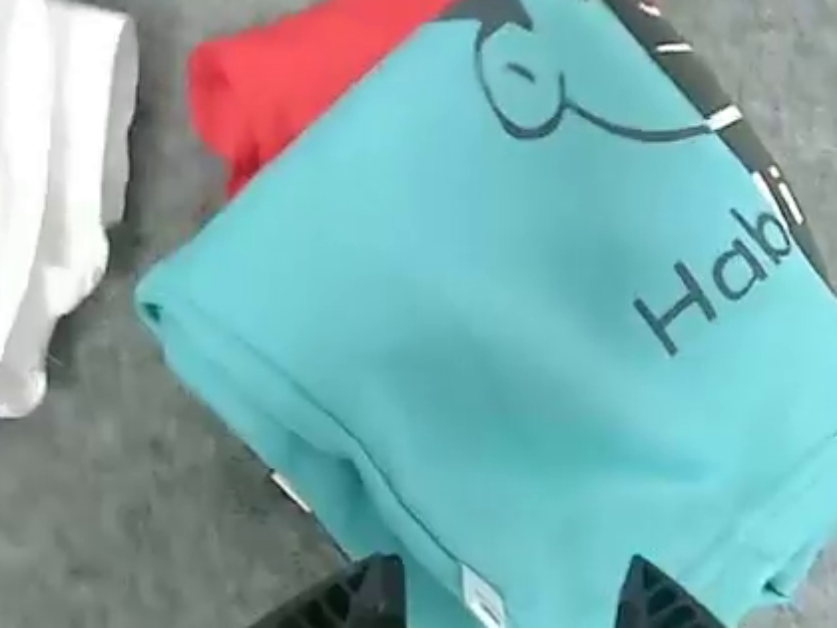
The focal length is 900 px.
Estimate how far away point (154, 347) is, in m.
0.24
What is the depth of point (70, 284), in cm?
21.7
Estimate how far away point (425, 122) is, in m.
0.19
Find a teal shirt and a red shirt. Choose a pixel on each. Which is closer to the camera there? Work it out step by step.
Teal shirt: at (511, 317), depth ≈ 19.7 cm
Red shirt: at (301, 68), depth ≈ 22.2 cm
Comparison: 19.7 < 22.2
Closer to the camera: teal shirt
